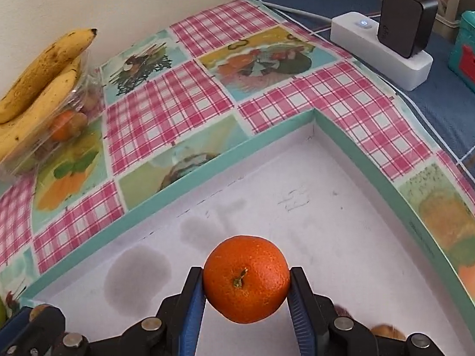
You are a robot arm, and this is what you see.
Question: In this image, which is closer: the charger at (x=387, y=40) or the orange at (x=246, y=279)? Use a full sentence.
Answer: Checking the charger at (x=387, y=40) against the orange at (x=246, y=279), the one with less depth is the orange.

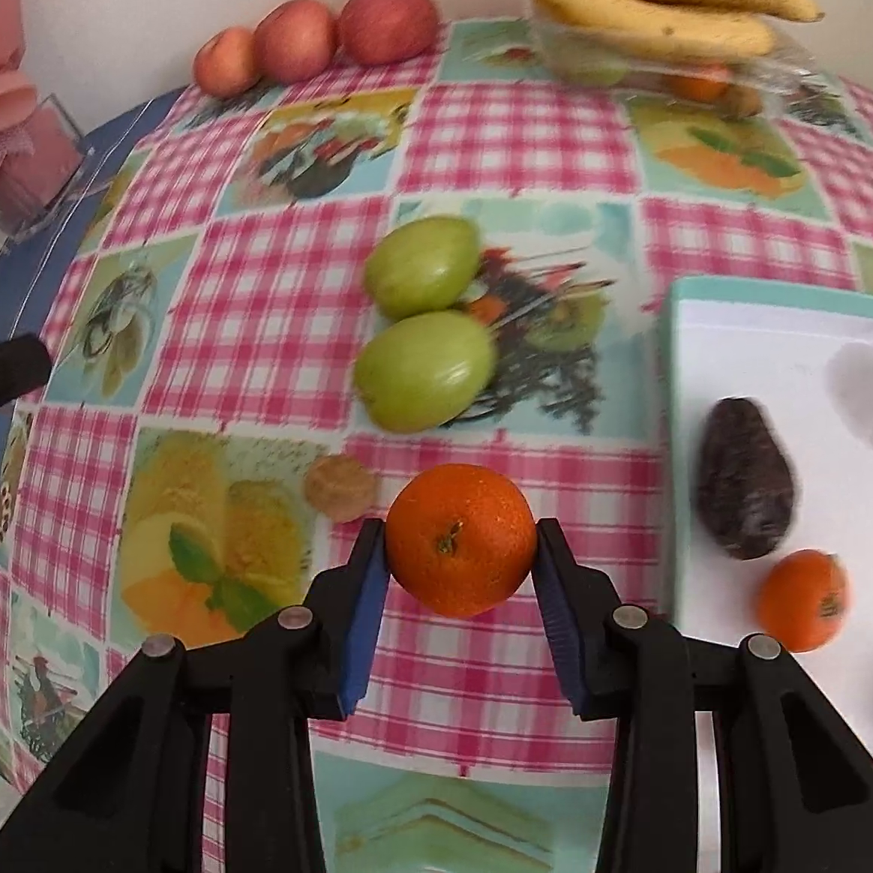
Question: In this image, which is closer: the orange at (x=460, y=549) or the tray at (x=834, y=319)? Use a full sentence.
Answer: Checking the orange at (x=460, y=549) against the tray at (x=834, y=319), the one with less depth is the orange.

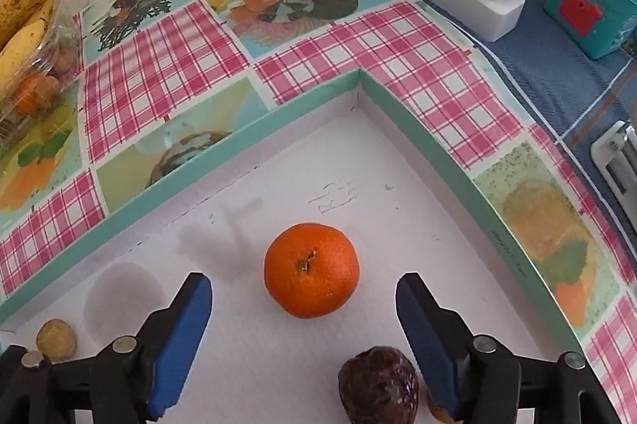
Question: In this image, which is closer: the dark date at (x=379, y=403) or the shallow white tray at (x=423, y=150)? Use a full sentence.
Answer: Checking the dark date at (x=379, y=403) against the shallow white tray at (x=423, y=150), the one with less depth is the dark date.

